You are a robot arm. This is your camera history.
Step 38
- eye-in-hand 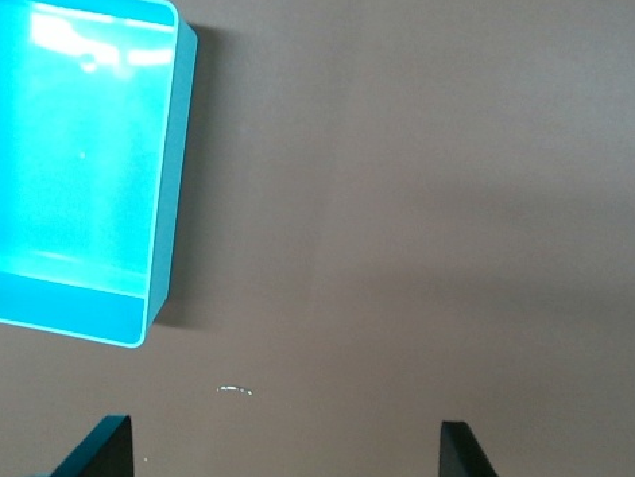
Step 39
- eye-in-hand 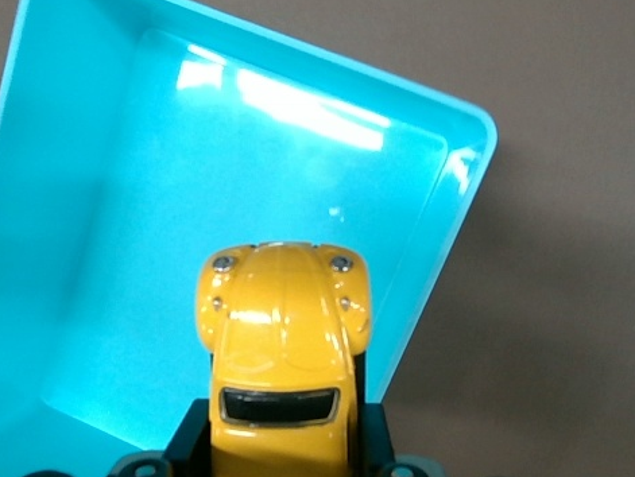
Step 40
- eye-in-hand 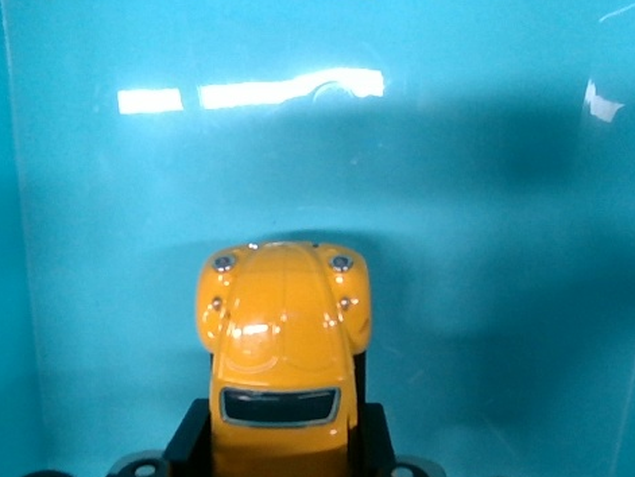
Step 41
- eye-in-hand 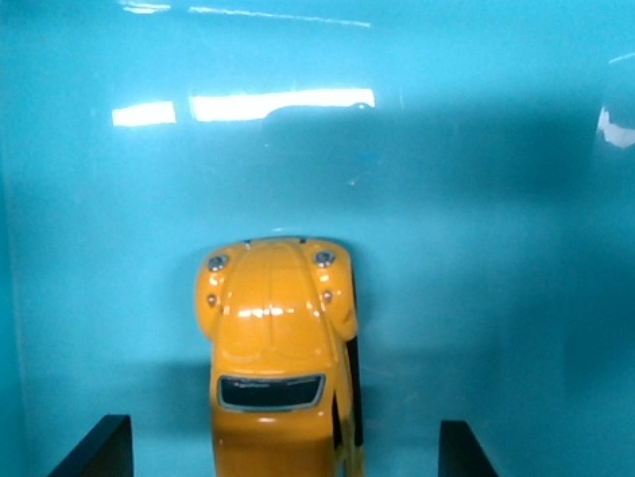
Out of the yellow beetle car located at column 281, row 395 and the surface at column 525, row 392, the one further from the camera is the surface at column 525, row 392.
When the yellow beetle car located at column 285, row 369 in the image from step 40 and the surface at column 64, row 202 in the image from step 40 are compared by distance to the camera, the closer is the yellow beetle car located at column 285, row 369 in the image from step 40.
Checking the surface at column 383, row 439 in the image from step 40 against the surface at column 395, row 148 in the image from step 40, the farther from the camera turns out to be the surface at column 395, row 148 in the image from step 40.
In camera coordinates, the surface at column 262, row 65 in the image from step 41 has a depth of 16 cm.
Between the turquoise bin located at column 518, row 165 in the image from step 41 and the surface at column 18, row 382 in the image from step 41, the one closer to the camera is the turquoise bin located at column 518, row 165 in the image from step 41.
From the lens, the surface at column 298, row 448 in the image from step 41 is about 14 cm away.
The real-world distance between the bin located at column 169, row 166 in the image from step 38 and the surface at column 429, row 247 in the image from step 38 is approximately 29 cm.
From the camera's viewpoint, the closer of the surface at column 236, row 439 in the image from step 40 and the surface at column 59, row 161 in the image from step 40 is the surface at column 236, row 439 in the image from step 40.
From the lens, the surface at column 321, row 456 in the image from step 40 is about 12 cm away.
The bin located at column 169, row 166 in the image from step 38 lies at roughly 52 cm from the camera.
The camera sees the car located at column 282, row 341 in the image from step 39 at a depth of 13 cm.
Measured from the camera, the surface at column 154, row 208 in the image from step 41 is 17 cm away.
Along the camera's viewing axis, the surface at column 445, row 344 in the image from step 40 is 18 cm out.
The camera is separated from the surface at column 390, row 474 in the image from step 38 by 65 cm.
